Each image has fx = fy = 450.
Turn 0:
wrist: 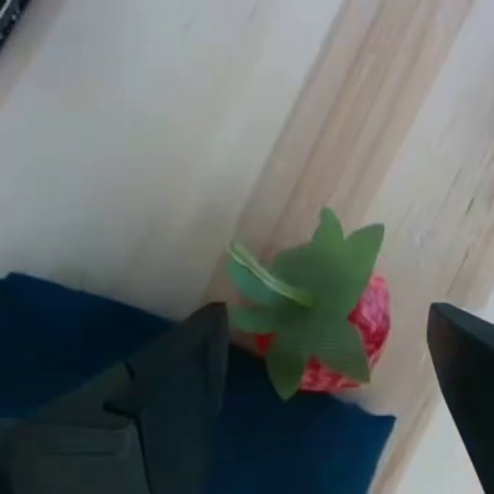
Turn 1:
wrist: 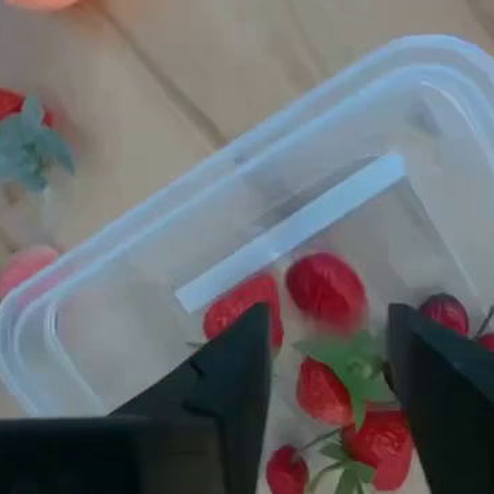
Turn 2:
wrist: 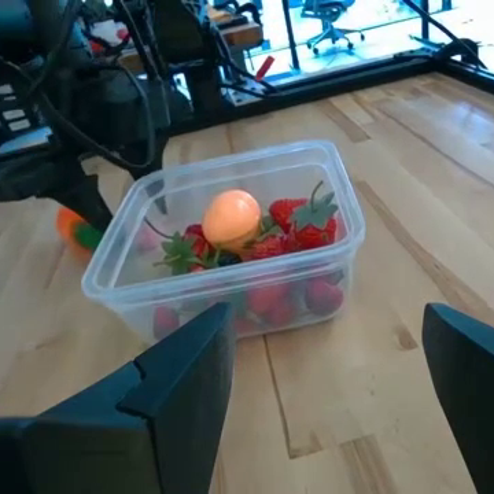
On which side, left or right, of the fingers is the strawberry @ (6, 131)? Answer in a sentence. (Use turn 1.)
For the strawberry @ (6, 131), it's left.
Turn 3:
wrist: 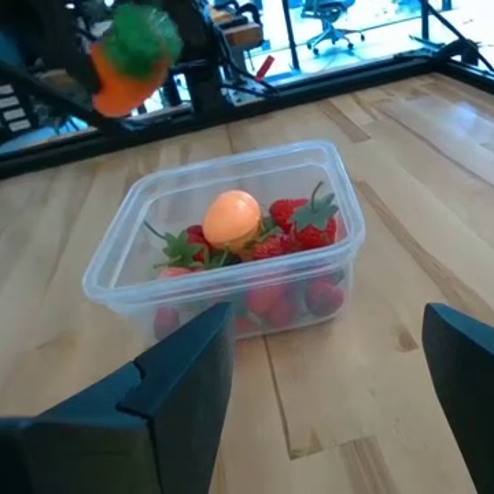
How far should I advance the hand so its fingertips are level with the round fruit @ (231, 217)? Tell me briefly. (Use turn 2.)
Close to 0.19 m.
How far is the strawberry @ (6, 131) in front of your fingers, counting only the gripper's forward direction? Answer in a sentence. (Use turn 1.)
That'd be 0.09 m.
